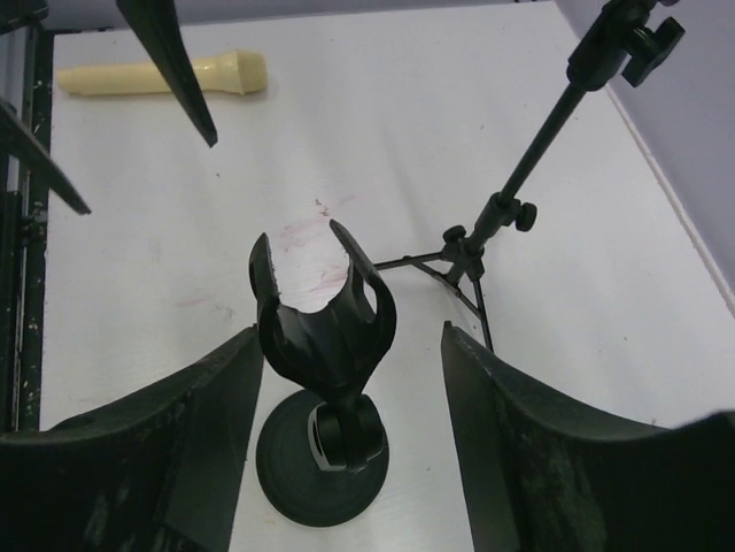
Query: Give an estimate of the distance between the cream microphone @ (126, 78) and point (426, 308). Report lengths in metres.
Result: It comes to 0.427 m.
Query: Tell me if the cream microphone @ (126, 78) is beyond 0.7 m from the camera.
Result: No
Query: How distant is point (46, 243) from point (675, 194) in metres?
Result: About 0.722 m.
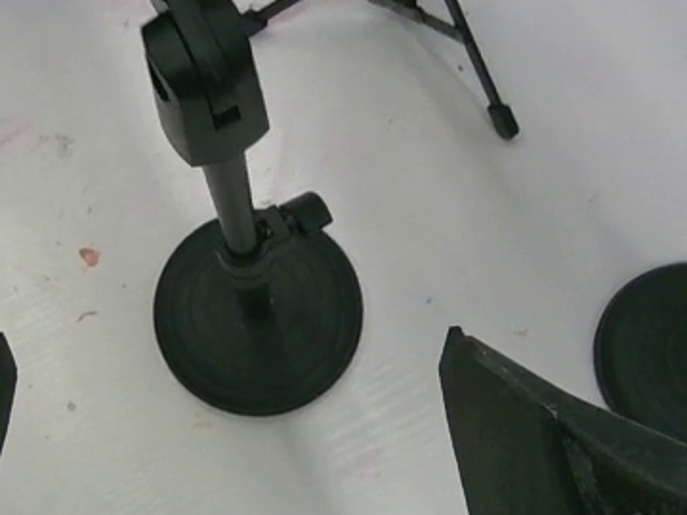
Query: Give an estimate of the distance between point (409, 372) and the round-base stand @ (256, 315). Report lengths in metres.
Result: It comes to 0.089 m.
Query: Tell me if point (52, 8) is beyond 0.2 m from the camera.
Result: Yes
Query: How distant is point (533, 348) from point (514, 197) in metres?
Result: About 0.087 m.
